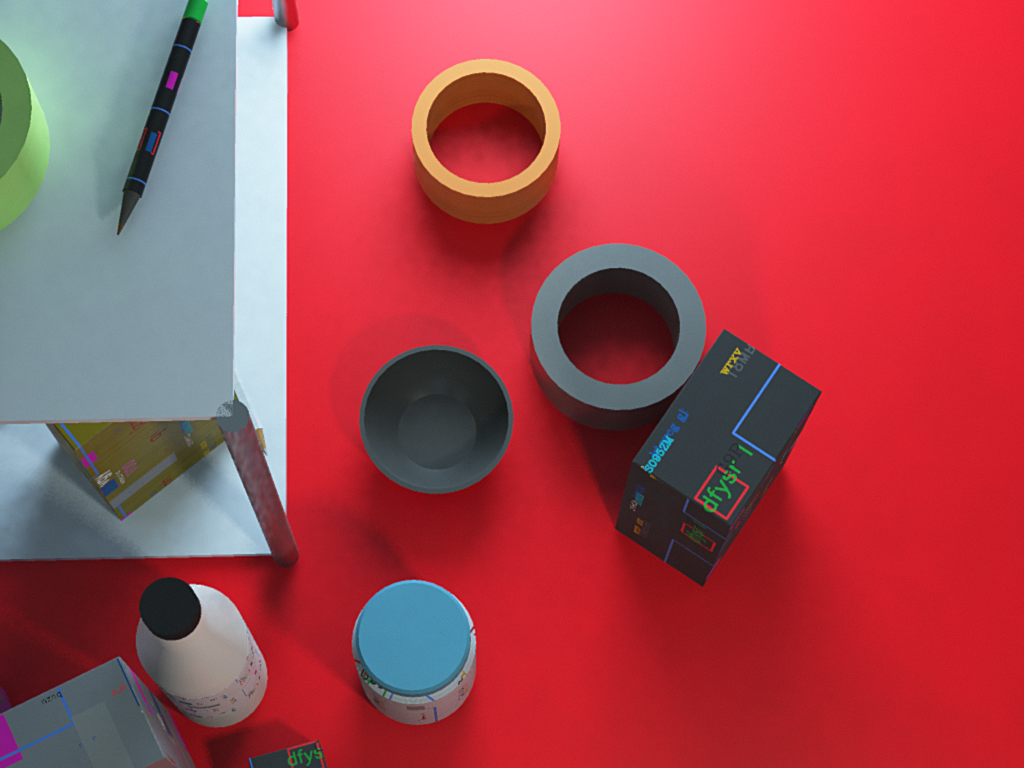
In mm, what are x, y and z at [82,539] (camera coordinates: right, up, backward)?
(-265, -96, -1401)

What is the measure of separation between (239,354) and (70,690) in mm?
322

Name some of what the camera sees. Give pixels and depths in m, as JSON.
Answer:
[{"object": "pen", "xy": [161, 108], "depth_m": 1.136}]

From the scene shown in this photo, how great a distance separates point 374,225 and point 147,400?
0.392 m

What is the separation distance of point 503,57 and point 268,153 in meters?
0.169

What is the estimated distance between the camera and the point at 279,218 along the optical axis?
57.59 inches

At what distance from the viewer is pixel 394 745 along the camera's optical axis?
4.507 feet

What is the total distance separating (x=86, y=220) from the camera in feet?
3.703

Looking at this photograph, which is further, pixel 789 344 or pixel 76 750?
pixel 789 344

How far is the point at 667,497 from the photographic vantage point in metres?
1.272

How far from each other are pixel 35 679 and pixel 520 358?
36.0 cm

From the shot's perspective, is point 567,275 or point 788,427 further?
point 567,275

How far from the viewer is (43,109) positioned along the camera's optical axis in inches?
45.09

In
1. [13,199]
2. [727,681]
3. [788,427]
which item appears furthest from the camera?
[727,681]

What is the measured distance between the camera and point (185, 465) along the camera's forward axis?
4.605 feet

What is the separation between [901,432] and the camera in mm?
1434

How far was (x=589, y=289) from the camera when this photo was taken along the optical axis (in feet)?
4.726

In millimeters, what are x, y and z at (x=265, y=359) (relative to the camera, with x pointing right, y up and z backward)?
(-156, 15, -1436)
